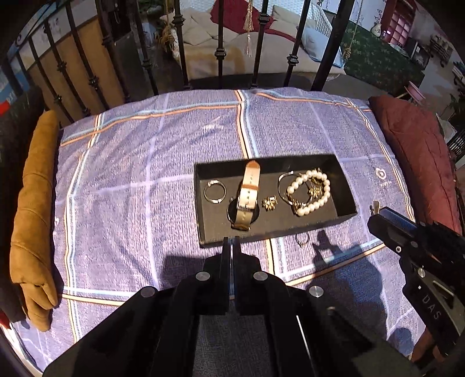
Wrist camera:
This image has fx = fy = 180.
### Quick question, how long is the beige-strap watch at pixel (249, 189)?
I'd put the beige-strap watch at pixel (249, 189) at 82 millimeters.

### Work out how far the black tray at pixel (278, 223) is from the camera's viewpoint.
It's roughly 223 millimeters from the lens.

### How wide is the beige-strap watch at pixel (249, 189) where the fingers would close on it?
17 millimeters or so.

